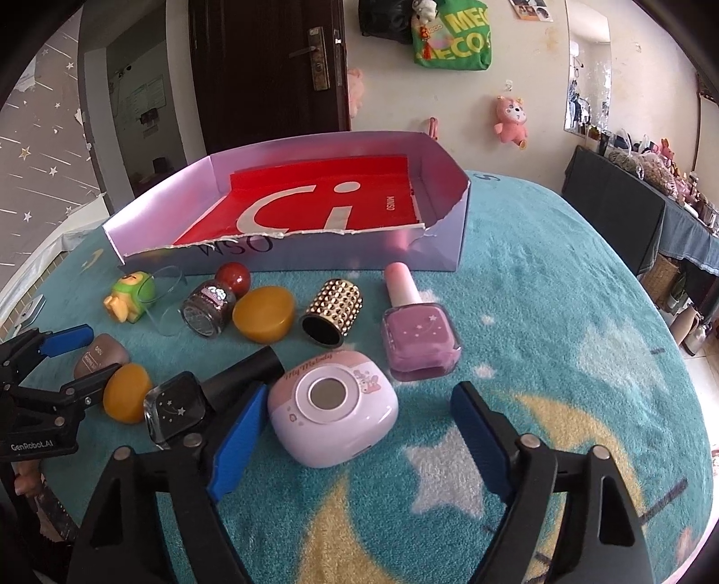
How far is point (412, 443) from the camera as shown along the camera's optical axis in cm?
10.5

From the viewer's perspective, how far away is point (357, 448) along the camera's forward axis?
92 millimetres

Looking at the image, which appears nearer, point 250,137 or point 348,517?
point 348,517

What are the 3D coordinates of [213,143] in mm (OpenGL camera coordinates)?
(-721, 827, -1029)

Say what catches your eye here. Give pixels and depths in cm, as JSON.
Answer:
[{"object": "pink-and-white compact", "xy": [332, 406], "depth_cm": 9.5}, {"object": "glitter jar", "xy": [210, 309], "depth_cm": 14.1}, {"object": "gold studded cap", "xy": [335, 311], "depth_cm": 13.3}, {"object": "black bottle", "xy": [179, 406], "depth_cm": 9.8}, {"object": "pink polish bottle", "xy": [417, 332], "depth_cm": 12.4}]

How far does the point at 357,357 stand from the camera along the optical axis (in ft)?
0.370

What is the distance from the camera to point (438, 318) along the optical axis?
12.9cm

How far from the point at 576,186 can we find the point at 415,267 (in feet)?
4.503

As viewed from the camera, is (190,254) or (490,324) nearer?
(490,324)

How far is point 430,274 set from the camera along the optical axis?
183 mm

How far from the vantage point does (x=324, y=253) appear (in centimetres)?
17.4

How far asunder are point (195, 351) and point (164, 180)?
9.52 inches

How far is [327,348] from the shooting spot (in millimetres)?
144

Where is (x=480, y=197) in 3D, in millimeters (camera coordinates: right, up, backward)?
(143, 136, -287)

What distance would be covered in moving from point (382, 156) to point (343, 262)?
0.209 m

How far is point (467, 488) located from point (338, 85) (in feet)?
3.376

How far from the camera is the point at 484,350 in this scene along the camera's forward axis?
0.136 m

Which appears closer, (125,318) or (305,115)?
(125,318)
